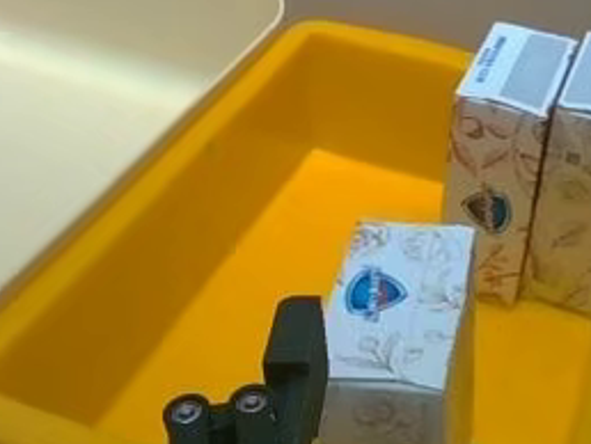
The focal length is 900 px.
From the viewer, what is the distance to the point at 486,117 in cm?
31.8

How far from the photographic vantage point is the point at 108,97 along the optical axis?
0.500m

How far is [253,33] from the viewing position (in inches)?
17.92

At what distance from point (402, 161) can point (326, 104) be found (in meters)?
0.046

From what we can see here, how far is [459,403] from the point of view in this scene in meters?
0.246

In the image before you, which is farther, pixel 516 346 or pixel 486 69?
pixel 516 346

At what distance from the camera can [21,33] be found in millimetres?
530

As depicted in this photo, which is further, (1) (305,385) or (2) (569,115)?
(2) (569,115)

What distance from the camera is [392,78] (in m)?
0.414

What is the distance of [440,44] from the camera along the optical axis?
0.428m

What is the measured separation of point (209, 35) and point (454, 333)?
0.290 meters

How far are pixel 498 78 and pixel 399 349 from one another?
0.139 metres

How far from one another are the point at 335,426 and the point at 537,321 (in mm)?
162

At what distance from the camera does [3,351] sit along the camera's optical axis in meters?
0.275

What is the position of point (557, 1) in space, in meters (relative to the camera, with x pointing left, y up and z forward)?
(-0.118, 0.100, 0.389)

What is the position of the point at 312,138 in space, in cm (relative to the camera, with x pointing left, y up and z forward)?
(-0.9, 4.2, 45.0)

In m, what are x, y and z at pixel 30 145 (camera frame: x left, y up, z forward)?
(0.127, 0.039, 0.470)

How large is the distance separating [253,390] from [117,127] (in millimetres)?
344

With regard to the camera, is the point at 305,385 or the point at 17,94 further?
the point at 17,94

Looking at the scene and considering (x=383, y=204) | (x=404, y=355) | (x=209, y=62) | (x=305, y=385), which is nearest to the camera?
(x=305, y=385)

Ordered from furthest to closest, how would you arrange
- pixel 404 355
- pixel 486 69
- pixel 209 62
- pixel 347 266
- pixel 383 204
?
pixel 209 62 → pixel 383 204 → pixel 486 69 → pixel 347 266 → pixel 404 355

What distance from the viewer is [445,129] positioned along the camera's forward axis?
1.369ft

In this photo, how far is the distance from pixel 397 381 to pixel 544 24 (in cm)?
23.8
